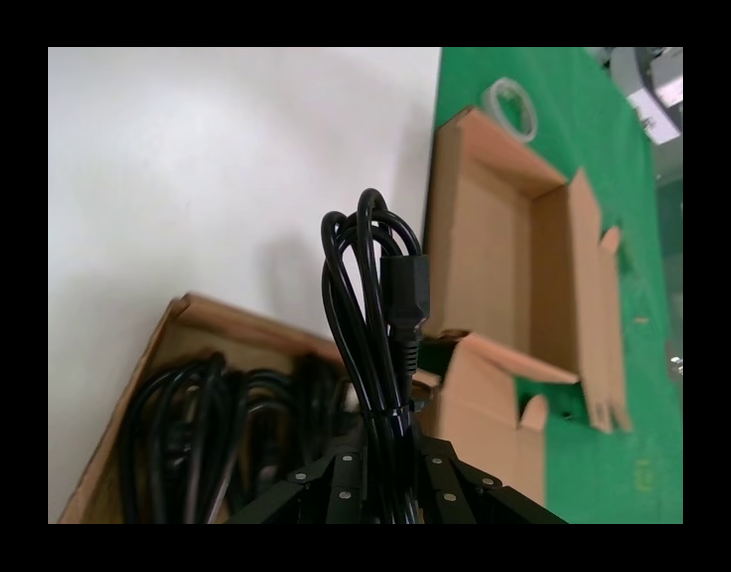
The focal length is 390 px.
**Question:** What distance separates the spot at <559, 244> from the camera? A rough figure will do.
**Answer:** Around 46 cm.

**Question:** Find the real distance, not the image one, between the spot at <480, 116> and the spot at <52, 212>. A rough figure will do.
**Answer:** Approximately 37 cm.

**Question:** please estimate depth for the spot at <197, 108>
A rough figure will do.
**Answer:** It's about 27 cm away.

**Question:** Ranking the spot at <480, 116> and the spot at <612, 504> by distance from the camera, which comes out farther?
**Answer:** My answer is the spot at <612, 504>.

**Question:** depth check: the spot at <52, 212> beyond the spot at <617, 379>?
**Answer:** No.

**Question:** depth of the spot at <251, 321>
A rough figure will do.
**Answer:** Its depth is about 22 cm.

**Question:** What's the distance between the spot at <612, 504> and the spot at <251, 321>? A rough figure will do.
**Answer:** Around 51 cm, point to point.

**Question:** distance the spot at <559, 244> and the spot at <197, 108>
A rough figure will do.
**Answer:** It's about 40 cm.

